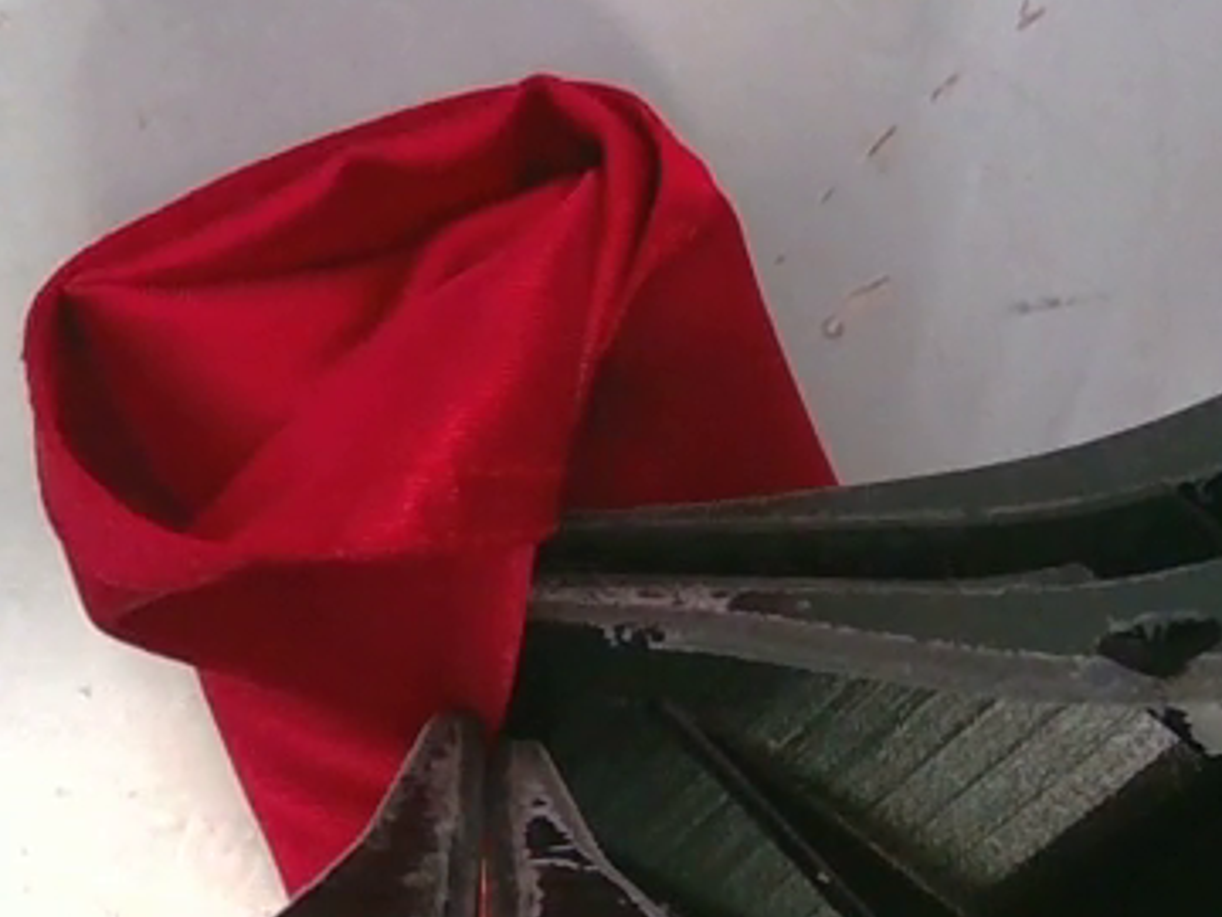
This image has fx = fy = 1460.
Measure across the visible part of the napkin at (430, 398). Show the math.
True size ≈ 7.8 cm
Edges: (106, 633), (719, 189)
Size in the image = √((719 − 106)² + (633 − 189)²) = 757 px
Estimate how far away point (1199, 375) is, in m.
0.215
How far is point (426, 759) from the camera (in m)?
0.135
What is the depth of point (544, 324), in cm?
13.9
